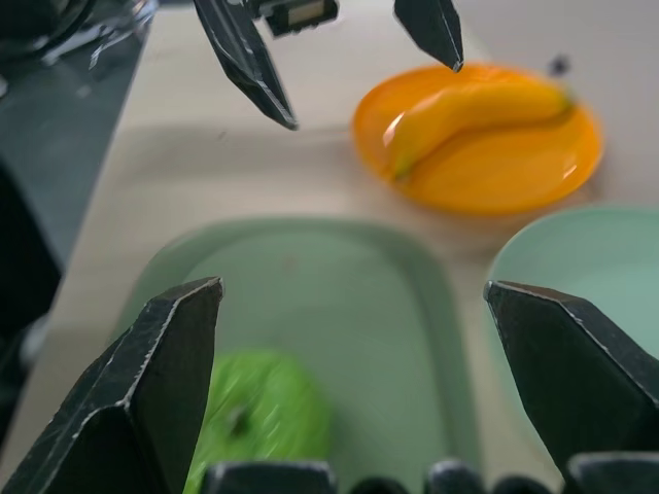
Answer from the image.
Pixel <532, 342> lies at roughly 83 mm from the camera.
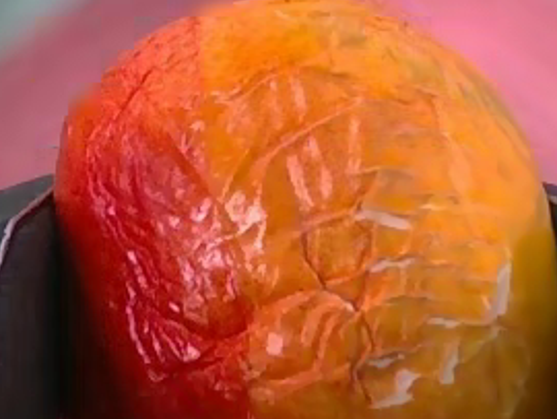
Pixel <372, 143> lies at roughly 79 mm from the camera.
